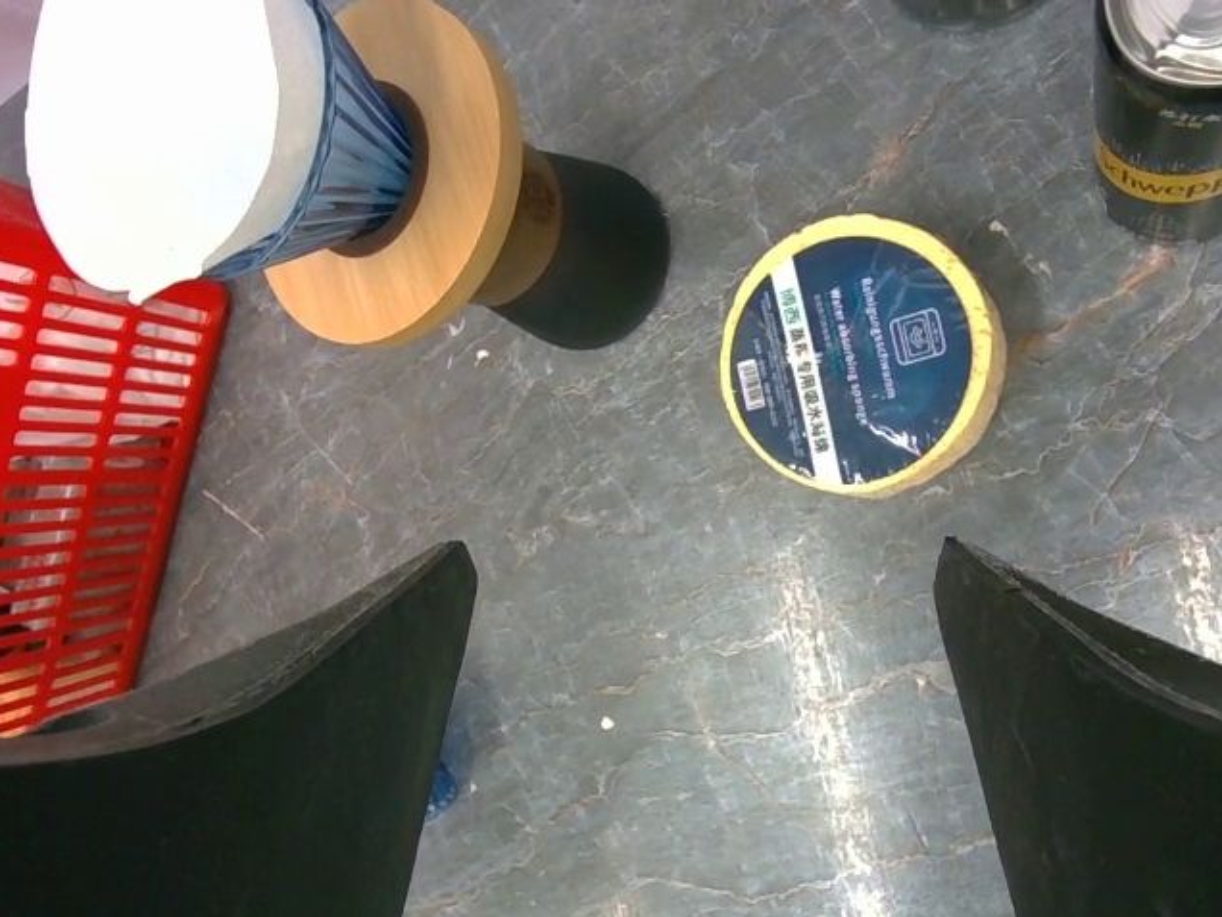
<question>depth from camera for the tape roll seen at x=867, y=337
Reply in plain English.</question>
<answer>Approximately 0.312 m.</answer>
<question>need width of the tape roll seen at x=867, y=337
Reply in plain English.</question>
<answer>My estimate is 0.108 m.</answer>
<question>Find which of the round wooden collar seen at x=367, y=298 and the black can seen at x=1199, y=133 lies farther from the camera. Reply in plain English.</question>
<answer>I'd go with the round wooden collar.</answer>
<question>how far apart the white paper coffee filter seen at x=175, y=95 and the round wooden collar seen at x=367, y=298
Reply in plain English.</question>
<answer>Around 0.084 m, point to point.</answer>
